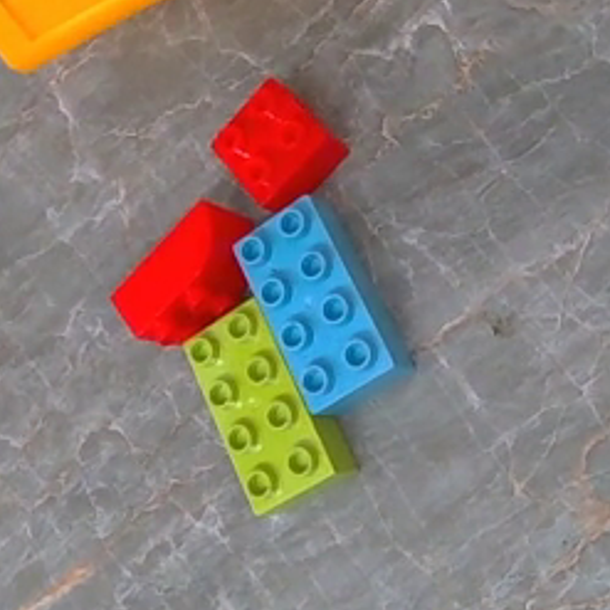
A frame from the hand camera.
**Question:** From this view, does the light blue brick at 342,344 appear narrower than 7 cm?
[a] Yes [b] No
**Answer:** [a] Yes

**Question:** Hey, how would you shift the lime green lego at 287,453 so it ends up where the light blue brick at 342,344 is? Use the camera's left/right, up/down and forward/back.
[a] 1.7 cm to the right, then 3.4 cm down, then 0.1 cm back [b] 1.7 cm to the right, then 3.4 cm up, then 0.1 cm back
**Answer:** [b] 1.7 cm to the right, then 3.4 cm up, then 0.1 cm back

